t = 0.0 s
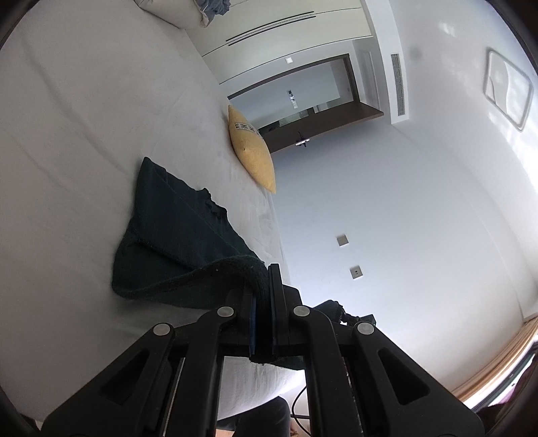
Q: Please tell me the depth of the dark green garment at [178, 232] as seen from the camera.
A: around 1.3 ft
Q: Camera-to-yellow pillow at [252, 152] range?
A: around 3.2 ft
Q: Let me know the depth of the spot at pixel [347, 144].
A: around 7.9 ft
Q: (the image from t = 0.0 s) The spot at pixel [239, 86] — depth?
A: around 7.9 ft
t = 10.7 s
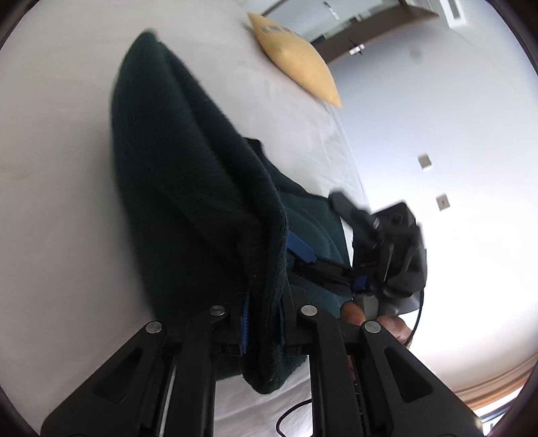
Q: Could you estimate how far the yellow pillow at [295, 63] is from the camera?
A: around 1.8 ft
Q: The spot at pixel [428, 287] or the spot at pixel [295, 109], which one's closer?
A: the spot at pixel [295, 109]
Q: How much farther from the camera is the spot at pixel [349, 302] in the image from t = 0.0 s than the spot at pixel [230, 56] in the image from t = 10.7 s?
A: 3.8 ft
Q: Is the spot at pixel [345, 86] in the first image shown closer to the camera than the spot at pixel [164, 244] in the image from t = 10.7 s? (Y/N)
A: N
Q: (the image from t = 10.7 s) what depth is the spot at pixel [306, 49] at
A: around 1.9 ft
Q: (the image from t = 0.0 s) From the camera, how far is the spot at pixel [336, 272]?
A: around 5.8 ft
